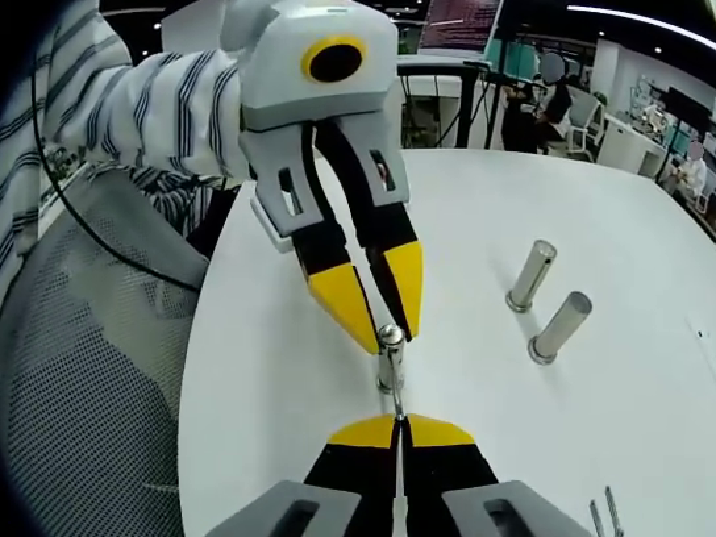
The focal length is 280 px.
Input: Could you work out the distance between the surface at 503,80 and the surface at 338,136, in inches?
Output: About 69.3 inches
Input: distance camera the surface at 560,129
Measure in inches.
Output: About 62.4 inches
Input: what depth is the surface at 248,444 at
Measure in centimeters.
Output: About 15.0 centimeters
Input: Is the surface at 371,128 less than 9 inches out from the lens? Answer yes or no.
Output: Yes
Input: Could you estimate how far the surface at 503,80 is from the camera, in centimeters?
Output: About 123.3 centimeters
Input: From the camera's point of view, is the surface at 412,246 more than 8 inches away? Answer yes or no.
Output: No
